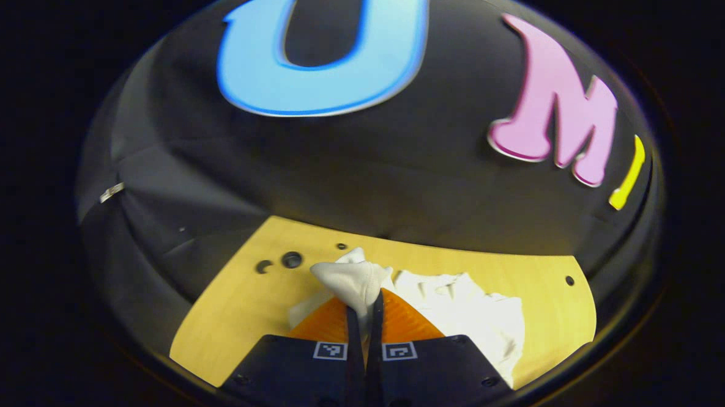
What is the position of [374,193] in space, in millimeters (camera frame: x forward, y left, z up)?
(348, -21, 21)

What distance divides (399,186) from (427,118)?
0.451 ft

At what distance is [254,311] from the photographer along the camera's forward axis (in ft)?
0.931

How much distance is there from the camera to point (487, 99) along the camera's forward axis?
0.599ft

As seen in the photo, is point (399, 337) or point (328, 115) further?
point (328, 115)

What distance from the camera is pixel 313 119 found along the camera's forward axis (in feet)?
0.830

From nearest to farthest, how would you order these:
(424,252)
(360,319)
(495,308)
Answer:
(360,319) < (495,308) < (424,252)

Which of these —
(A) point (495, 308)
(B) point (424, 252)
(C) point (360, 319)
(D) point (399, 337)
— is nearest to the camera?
(D) point (399, 337)

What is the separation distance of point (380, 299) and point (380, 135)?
0.762 ft

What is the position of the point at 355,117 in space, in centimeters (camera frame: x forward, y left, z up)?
(24.4, 1.1, 13.4)

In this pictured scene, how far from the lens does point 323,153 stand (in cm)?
30.2

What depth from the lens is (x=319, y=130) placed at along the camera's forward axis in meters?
0.269

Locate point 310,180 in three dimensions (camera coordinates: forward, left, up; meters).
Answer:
(0.355, 0.097, 0.049)

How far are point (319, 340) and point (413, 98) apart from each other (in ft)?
0.913

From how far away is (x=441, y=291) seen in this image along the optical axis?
13.73 inches

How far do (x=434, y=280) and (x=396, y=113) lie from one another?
0.375 m

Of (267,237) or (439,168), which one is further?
(267,237)

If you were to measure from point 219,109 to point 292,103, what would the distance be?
178 mm

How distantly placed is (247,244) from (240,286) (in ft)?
0.470

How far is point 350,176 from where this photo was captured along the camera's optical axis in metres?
0.329

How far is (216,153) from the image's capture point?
335 mm

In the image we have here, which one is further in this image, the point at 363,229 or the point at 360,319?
the point at 363,229

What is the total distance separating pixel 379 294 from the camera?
12.2cm
